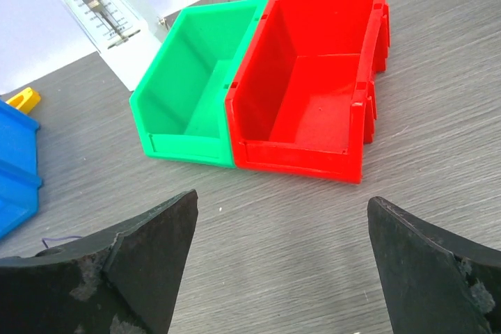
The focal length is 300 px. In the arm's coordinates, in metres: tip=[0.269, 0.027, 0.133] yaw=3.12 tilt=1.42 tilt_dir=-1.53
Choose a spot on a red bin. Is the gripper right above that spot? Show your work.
Red bin: at (300, 97)
Going straight down, the gripper lands at: (334, 259)
Gap right in the picture ≈ -0.023 m
Gap up in the picture ≈ 0.179 m
Picture right, in the arm's axes = (cos(yaw), sin(yaw)) = (cos(3.12), sin(3.12)) = (-1.000, 0.022)
Picture up, in the arm's axes = (-sin(yaw), cos(yaw)) = (-0.022, -1.000)
Move = gap right × picture right + gap up × picture up = -0.023 × (-1.000, 0.022) + 0.179 × (-0.022, -1.000) = (0.019, -0.180) m
Target = tip + move = (0.269, 0.027) + (0.019, -0.180) = (0.288, -0.153) m
Length of the move = √(0.019² + (-0.180)²) = 0.181 m
Lined up (within 0.02 m)? 0.181 ≥ 0.02, so no
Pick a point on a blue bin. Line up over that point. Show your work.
Blue bin: at (15, 181)
Going straight down, the gripper lands at: (334, 259)
Gap right in the picture ≈ -0.407 m
Gap up in the picture ≈ 0.119 m
Picture right, in the arm's axes = (cos(yaw), sin(yaw)) = (cos(3.12), sin(3.12)) = (-1.000, 0.022)
Picture up, in the arm's axes = (-sin(yaw), cos(yaw)) = (-0.022, -1.000)
Move = gap right × picture right + gap up × picture up = -0.407 × (-1.000, 0.022) + 0.119 × (-0.022, -1.000) = (0.404, -0.128) m
Target = tip + move = (0.269, 0.027) + (0.404, -0.128) = (0.673, -0.101) m
Length of the move = √(0.404² + (-0.128)²) = 0.424 m
Lined up already (within 0.02 m)? 0.424 ≥ 0.02, so no
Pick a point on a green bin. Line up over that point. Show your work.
Green bin: at (177, 97)
Going straight down, the gripper lands at: (334, 259)
Gap right in the picture ≈ -0.166 m
Gap up in the picture ≈ 0.192 m
Picture right, in the arm's axes = (cos(yaw), sin(yaw)) = (cos(3.12), sin(3.12)) = (-1.000, 0.022)
Picture up, in the arm's axes = (-sin(yaw), cos(yaw)) = (-0.022, -1.000)
Move = gap right × picture right + gap up × picture up = -0.166 × (-1.000, 0.022) + 0.192 × (-0.022, -1.000) = (0.162, -0.196) m
Target = tip + move = (0.269, 0.027) + (0.162, -0.196) = (0.431, -0.169) m
Length of the move = √(0.162² + (-0.196)²) = 0.254 m
Lined up already (within 0.02 m)? 0.254 ≥ 0.02, so no
